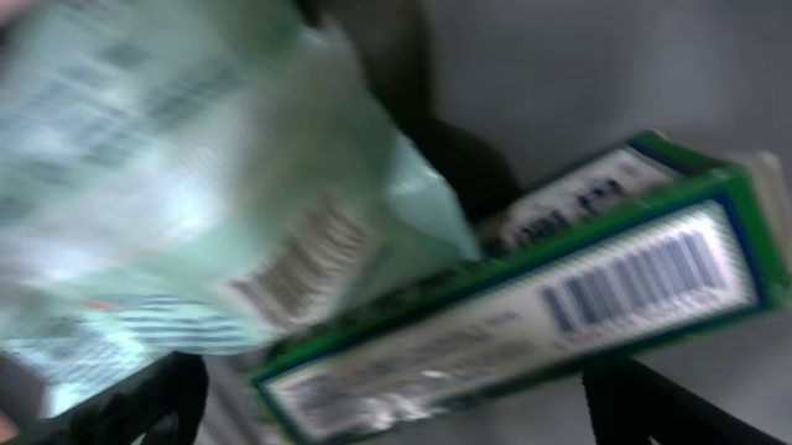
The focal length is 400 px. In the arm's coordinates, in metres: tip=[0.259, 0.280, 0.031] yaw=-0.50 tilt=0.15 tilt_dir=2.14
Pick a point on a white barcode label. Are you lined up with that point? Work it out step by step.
White barcode label: pixel (661, 277)
Where the gripper would land: (393, 365)
Gap right in the image ≈ 0.043 m
Gap up in the image ≈ 0.038 m
Image right, in the arm's axes = (cos(yaw), sin(yaw)) = (cos(-0.50), sin(-0.50)) = (0.878, -0.479)
Image up, in the arm's axes = (-sin(yaw), cos(yaw)) = (0.479, 0.878)
Move = gap right * image right + gap up * image up = 0.043 * (0.878, -0.479) + 0.038 * (0.479, 0.878) = (0.056, 0.013) m
Target = tip + move = (0.259, 0.280) + (0.056, 0.013) = (0.315, 0.293) m
Distance to move = sqrt(0.056^2 + 0.013^2) = 0.057 m
Lined up (within 0.02 m)? 0.057 >= 0.02, so no
